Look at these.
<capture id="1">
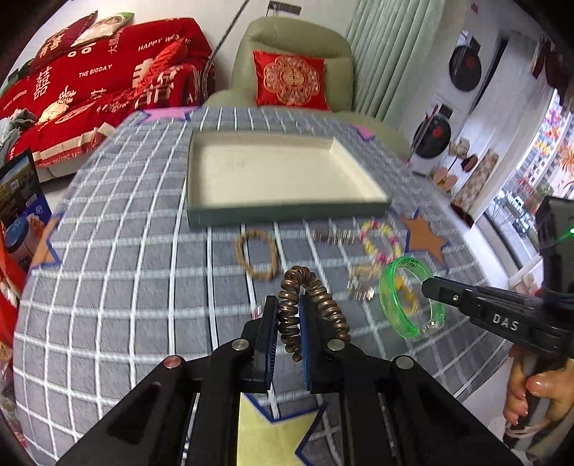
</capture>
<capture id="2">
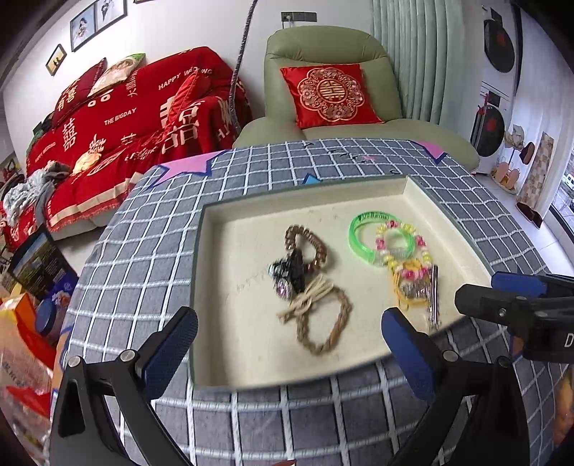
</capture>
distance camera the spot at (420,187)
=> About 10.3 inches
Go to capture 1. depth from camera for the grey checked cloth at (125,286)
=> About 6.8 inches
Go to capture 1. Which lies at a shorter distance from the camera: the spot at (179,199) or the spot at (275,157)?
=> The spot at (179,199)
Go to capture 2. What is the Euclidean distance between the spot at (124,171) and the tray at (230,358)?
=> About 41.3 inches
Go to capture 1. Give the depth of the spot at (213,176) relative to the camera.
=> About 11.8 inches
